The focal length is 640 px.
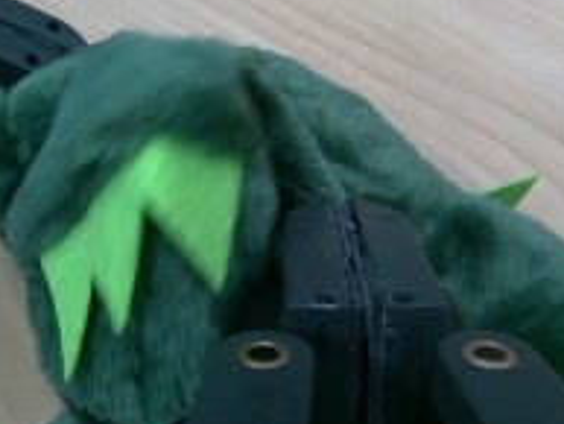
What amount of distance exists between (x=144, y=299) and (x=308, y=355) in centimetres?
3.3

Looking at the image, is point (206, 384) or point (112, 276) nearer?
point (206, 384)

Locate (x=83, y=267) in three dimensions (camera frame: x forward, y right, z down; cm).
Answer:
(9.5, -3.0, 0.8)

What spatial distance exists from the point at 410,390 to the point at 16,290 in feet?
0.59

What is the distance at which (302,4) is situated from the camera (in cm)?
28.0

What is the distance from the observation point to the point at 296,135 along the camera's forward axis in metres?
0.11

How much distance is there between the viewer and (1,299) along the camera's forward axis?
0.725 feet

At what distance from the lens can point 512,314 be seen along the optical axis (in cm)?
11.1

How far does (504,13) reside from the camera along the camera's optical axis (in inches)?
9.78

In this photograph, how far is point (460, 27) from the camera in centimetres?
24.9

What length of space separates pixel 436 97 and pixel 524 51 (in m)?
0.04

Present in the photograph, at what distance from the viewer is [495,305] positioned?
11.2 centimetres

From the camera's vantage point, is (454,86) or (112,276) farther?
(454,86)

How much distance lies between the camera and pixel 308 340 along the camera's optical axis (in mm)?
79

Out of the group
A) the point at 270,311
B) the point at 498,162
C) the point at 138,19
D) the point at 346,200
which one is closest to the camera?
the point at 270,311

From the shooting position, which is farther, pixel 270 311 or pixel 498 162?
pixel 498 162

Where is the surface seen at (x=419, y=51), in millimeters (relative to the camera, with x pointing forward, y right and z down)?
(247, 54, -63)

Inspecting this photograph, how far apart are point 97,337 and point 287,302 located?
0.03 meters

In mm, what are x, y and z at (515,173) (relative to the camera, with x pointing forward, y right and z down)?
(204, 75, -12)

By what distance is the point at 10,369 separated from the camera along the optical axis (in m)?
0.20

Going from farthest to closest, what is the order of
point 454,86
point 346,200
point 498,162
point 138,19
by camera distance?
point 138,19
point 454,86
point 498,162
point 346,200

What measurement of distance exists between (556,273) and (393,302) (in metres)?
0.05
